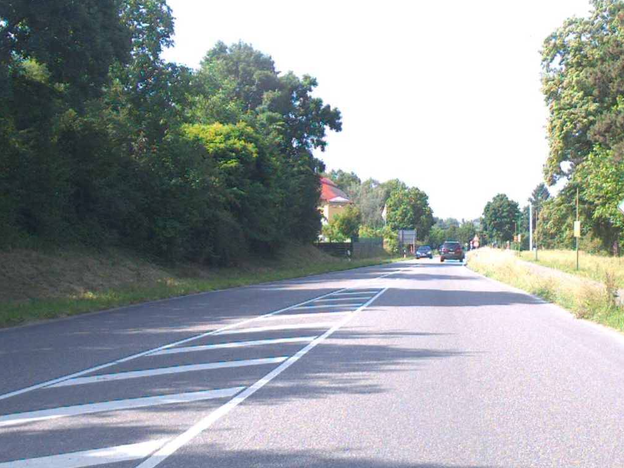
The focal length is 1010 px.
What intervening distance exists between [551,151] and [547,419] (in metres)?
65.5

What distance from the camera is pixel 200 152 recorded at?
140 ft

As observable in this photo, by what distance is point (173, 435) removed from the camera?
830cm

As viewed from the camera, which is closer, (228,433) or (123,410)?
(228,433)

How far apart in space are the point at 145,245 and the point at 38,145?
8.14 m

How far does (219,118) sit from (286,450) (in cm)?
5340

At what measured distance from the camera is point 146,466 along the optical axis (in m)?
7.15

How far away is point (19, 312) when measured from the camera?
79.3 ft

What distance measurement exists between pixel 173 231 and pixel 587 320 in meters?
23.2

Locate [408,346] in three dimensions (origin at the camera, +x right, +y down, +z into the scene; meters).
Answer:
(1.46, 1.63, 15.31)

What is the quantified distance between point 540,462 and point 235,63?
6091cm

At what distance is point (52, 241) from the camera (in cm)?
3517

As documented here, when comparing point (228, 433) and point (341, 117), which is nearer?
point (228, 433)

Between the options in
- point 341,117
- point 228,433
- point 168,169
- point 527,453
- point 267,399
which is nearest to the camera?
point 527,453

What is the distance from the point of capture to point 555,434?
825 cm

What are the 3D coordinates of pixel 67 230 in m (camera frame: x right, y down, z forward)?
(-8.54, -0.11, 36.91)

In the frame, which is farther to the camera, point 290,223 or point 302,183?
point 302,183

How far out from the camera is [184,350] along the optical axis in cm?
1499

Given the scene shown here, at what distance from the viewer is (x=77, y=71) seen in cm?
2677

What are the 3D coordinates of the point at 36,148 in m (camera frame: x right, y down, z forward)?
(-8.93, -2.66, 34.39)

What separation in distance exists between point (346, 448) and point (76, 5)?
19.7 m

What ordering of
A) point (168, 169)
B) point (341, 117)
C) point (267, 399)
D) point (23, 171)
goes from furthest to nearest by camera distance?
point (341, 117), point (168, 169), point (23, 171), point (267, 399)

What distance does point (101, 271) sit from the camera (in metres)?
35.0
